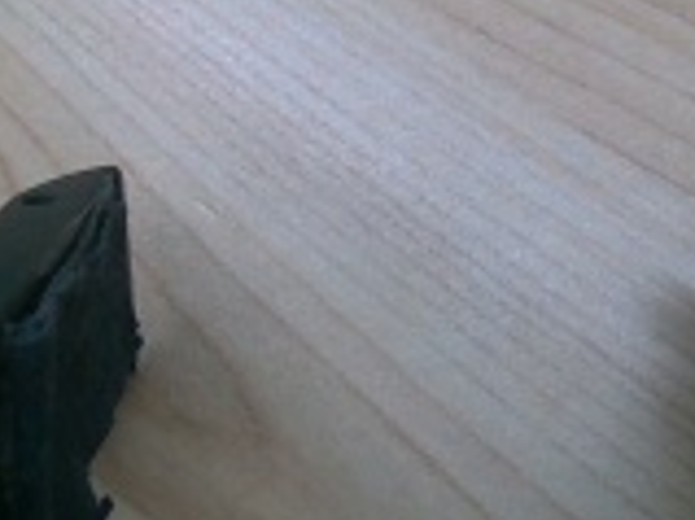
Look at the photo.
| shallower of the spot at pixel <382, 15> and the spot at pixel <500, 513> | The spot at pixel <500, 513> |
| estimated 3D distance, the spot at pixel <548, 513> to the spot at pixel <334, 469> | 2.3 cm |
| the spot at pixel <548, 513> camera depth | 10.2 cm |
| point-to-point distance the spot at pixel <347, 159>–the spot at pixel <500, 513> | 4.6 cm |
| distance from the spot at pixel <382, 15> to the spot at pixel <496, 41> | 1.6 cm |
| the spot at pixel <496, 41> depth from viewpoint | 12.7 cm |
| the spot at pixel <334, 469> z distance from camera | 10.4 cm |
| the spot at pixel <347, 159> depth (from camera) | 12.0 cm |
